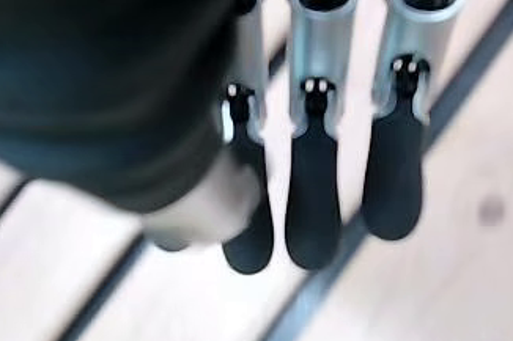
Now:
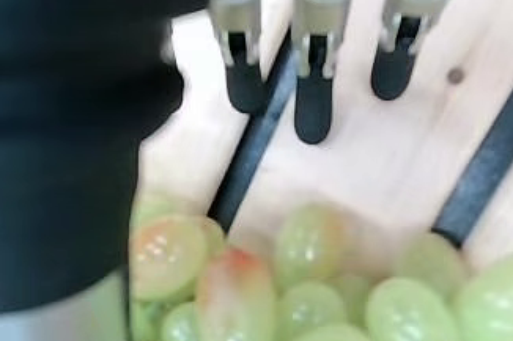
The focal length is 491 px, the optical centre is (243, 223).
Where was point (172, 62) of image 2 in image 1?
on the gripper
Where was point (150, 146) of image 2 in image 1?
out of view
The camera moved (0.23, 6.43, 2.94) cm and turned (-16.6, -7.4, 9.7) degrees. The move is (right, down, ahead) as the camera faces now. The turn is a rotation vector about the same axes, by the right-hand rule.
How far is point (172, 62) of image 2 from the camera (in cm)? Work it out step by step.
Match in image 1: it moves with the camera, so can't triangulate
Depth by eye ≈ 6.2 cm
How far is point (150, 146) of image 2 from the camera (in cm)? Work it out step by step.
Match in image 1: out of view, so can't triangulate
Depth by eye ≈ 19.2 cm
